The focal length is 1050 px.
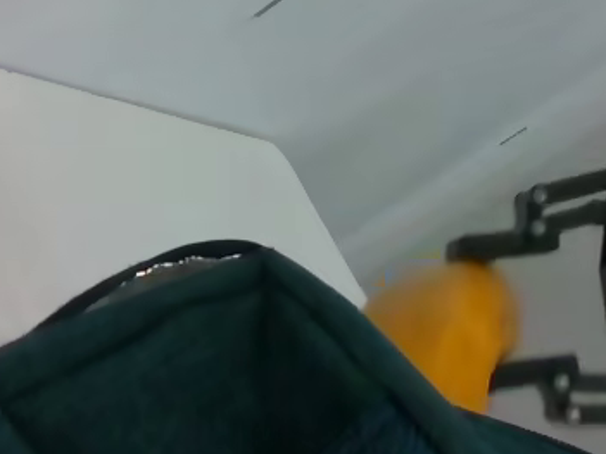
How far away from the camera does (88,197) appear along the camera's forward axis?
1.935 feet

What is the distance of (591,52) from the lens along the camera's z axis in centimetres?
112.8

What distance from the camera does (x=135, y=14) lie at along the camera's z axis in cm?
59.2

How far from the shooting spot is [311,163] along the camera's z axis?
3.325ft

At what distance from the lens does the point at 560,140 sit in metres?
1.46

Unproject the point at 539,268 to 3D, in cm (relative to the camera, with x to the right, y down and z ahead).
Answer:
(35.5, 6.2, 157.8)

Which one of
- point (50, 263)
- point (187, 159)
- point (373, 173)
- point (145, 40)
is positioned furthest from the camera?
point (373, 173)

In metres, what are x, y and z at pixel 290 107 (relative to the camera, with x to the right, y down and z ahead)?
(-0.010, -0.097, 0.850)

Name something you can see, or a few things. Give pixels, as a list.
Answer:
- bag (297, 453)

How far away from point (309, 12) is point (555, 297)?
982 mm

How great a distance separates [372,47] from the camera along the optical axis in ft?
2.66

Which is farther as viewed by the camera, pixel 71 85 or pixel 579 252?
pixel 579 252

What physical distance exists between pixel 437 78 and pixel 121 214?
437 mm

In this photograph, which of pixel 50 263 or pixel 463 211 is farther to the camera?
pixel 463 211

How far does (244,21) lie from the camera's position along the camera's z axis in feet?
2.18

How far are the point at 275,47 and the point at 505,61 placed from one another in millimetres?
358

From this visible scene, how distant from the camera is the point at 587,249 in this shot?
155.4cm

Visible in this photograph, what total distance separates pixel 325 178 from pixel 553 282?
0.62m
